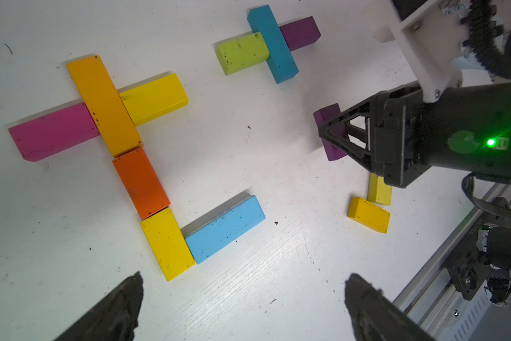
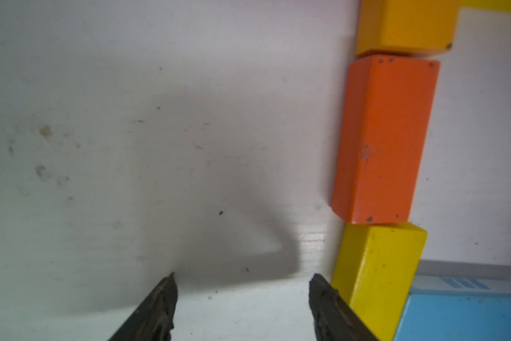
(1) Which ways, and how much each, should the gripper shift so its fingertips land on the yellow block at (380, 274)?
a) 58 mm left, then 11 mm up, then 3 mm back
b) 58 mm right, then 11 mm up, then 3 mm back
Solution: b
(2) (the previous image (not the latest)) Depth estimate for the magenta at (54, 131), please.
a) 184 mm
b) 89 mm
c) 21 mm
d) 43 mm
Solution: a
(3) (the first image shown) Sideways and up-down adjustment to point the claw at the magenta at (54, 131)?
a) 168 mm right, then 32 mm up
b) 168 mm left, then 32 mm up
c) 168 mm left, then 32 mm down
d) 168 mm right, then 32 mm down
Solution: b
